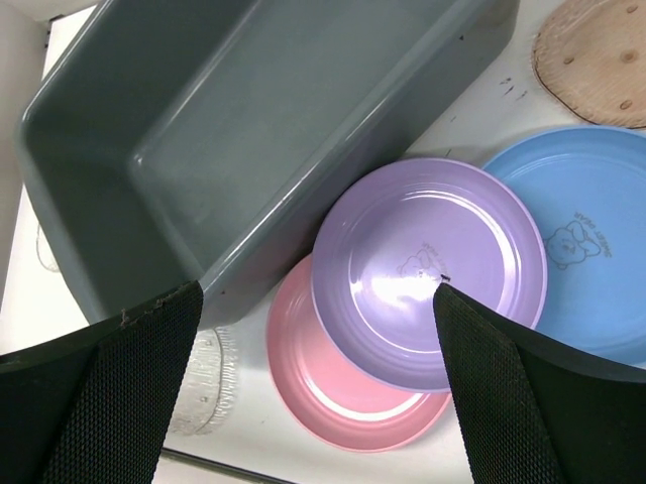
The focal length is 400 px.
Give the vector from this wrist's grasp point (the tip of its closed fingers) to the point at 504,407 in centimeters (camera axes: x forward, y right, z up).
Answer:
(-6.1, 4.5, -1.9)

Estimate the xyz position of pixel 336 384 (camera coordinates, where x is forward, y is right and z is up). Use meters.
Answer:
(0.402, 0.005, -0.148)

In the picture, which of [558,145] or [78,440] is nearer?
[78,440]

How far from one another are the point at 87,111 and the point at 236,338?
35.5cm

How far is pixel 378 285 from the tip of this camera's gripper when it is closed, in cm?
22.8

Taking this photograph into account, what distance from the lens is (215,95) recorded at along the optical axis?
538 millimetres

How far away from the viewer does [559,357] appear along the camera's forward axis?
0.08 meters

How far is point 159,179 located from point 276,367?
12.58 inches

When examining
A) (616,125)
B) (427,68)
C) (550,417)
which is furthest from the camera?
(616,125)

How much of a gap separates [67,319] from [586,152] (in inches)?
27.63

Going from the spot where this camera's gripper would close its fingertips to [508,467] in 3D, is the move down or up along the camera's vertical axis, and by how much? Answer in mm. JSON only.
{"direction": "down", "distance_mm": 31}

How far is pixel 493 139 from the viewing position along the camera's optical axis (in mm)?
379

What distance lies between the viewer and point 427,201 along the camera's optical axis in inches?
14.13

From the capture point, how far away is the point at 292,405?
400 millimetres

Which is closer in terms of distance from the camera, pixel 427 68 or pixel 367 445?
pixel 427 68

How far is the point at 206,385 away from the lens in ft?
1.54

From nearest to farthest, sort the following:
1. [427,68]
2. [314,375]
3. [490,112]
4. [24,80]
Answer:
[427,68], [490,112], [314,375], [24,80]

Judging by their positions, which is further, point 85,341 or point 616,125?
point 616,125

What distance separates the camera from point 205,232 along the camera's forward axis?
0.50m

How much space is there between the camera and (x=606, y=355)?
307mm

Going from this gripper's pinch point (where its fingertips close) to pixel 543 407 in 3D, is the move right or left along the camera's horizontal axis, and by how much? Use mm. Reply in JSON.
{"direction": "right", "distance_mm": 45}

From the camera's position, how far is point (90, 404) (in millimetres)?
82

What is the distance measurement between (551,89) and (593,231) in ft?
0.45

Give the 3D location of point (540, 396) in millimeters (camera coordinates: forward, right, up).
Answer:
(73, 39, -29)

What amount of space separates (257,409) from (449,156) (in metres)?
0.34

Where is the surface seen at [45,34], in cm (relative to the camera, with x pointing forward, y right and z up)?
(81.3, -59.4, 42.4)

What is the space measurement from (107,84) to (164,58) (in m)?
0.08
